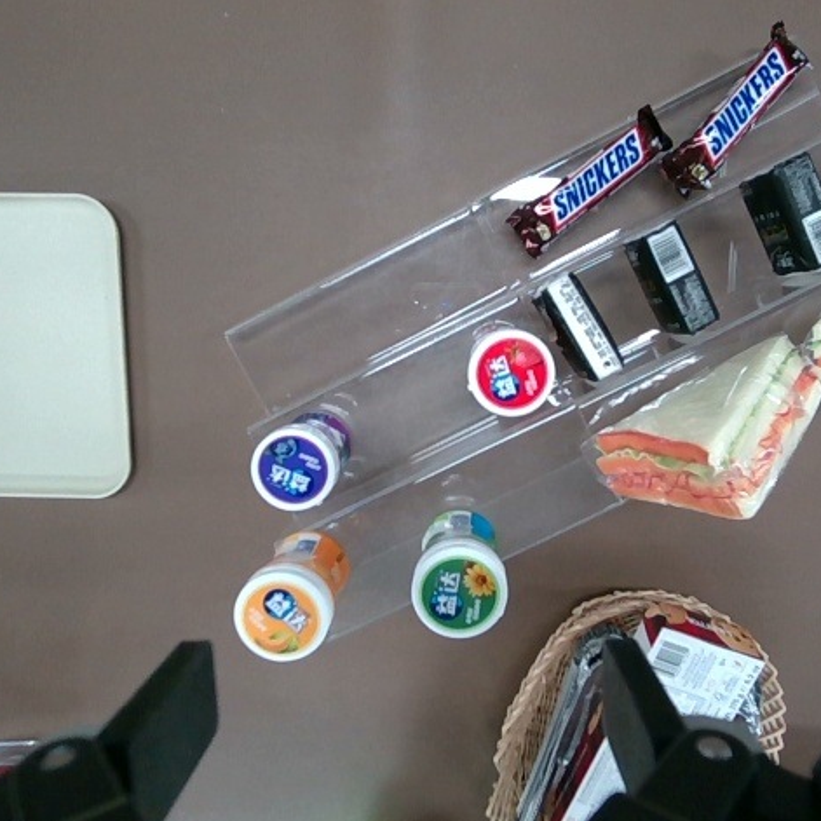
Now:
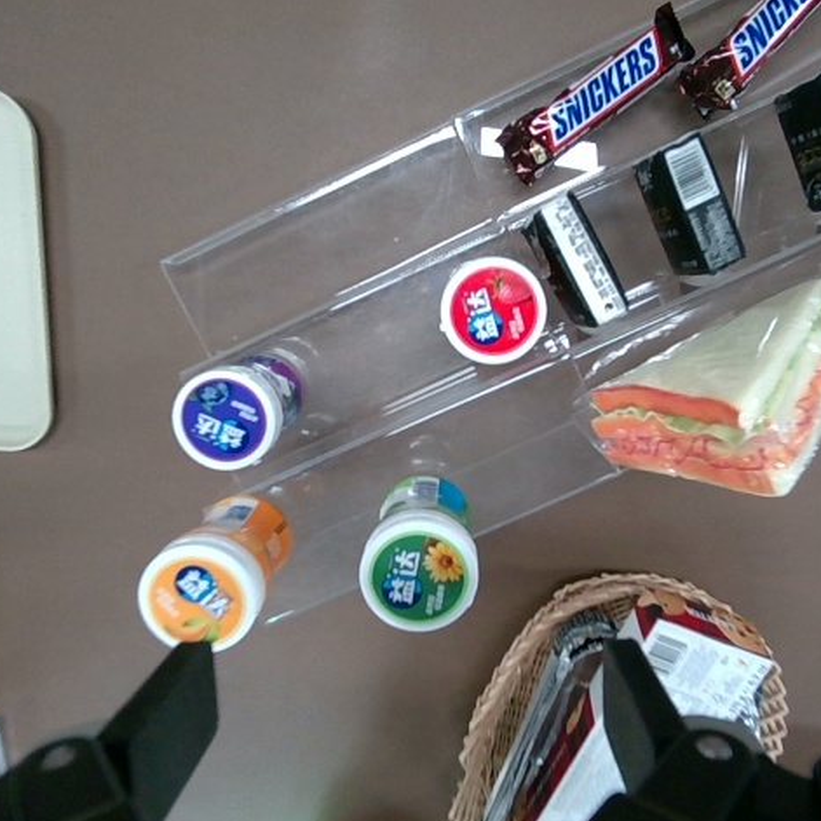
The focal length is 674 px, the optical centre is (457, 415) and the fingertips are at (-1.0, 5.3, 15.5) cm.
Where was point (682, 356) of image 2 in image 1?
[667, 406]
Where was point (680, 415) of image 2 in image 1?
[666, 455]
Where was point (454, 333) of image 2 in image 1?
[479, 393]
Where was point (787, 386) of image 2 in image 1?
[749, 430]
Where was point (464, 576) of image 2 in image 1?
[496, 591]
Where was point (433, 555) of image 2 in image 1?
[470, 574]
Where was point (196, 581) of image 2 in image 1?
[280, 601]
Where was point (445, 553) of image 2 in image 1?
[480, 573]
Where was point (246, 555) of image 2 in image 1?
[318, 579]
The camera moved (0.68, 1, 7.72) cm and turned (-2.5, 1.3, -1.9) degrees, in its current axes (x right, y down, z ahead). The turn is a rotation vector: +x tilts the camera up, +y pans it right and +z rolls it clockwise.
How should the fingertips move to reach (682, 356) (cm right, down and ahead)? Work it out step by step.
Match in image 1: (667, 406)
Lens distortion: small
Without the rotation = (667, 406) rotated by (2.5, -1.3, 1.9) degrees = (651, 383)
Disparity in x = 651 - 682 = -31 px
Pixels from centre = 651 - 457 = 194 px
Depth = (focal length * move right - pixels from centre * move ahead) / disparity = (674 * 0.68 - 194 * 7.72) / (-31) = (458.32 - 1497.68) / (-31) = -1039.36 / (-31) = 33.5 cm
Right of the camera = (x - centre x) * depth / focal length = (682 - 457) * 33.5 / 674 = 11.2 cm
Down from the camera = (y - centre y) * depth / focal length = (356 - 415) * 33.5 / 674 = -2.9 cm
Offset = (right, down, depth) - fingertips = (11.2, -2.9, 33.5) - (-1.0, 5.3, 15.5) = (12.2, -8.2, 18.0) cm
Between the fingers? no
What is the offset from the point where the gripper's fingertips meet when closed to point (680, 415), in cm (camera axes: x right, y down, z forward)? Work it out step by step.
Match in image 1: (666, 455)
Lens distortion: small
Without the rotation = (666, 455) rotated by (2.5, -1.3, 1.9) degrees = (648, 432)
Disparity in x = 648 - 680 = -32 px
Pixels from centre = 648 - 457 = 191 px
Depth = (focal length * move right - pixels from centre * move ahead) / disparity = (674 * 0.68 - 191 * 7.72) / (-32) = (458.32 - 1474.52) / (-32) = -1016.2 / (-32) = 31.8 cm
Right of the camera = (x - centre x) * depth / focal length = (680 - 457) * 31.8 / 674 = 10.5 cm
Down from the camera = (y - centre y) * depth / focal length = (415 - 415) * 31.8 / 674 = 0.0 cm
Offset = (right, down, depth) - fingertips = (10.5, 0.0, 31.8) - (-1.0, 5.3, 15.5) = (11.5, -5.3, 16.3) cm
Between the fingers? no
